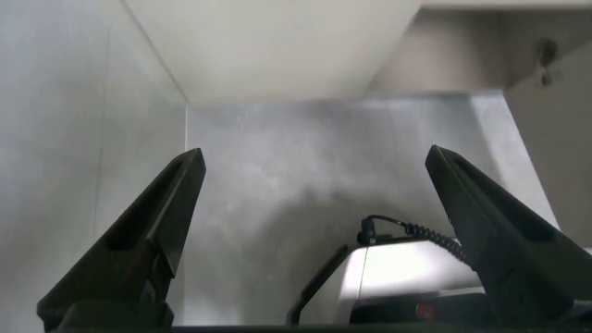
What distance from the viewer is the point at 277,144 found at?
818 mm

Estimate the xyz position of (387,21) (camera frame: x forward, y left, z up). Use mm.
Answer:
(468, -143, 234)

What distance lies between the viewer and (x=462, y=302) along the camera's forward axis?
534 millimetres

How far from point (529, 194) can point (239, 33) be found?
89.8cm

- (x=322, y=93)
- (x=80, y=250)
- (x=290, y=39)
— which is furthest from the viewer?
(x=322, y=93)

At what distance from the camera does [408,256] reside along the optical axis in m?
0.536

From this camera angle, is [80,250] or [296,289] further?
[296,289]

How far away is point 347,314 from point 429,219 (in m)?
0.428

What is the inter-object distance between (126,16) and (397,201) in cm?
72.0

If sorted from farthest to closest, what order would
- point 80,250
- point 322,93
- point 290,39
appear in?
point 322,93 > point 290,39 > point 80,250

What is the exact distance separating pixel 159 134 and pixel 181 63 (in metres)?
0.153

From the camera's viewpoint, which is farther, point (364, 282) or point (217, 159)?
point (217, 159)

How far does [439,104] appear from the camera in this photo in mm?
889

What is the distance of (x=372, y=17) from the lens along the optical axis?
45.5 centimetres

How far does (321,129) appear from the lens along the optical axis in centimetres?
83.9

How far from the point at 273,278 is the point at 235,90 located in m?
0.468

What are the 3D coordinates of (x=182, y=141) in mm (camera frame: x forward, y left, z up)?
(763, 288, 76)

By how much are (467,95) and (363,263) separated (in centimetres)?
67.2

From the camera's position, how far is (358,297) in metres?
0.521

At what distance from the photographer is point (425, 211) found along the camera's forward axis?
824 millimetres

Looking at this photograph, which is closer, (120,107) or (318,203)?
(120,107)

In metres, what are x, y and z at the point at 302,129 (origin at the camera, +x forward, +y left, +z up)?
(0.834, -0.017, 0.116)

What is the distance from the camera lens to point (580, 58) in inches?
23.75
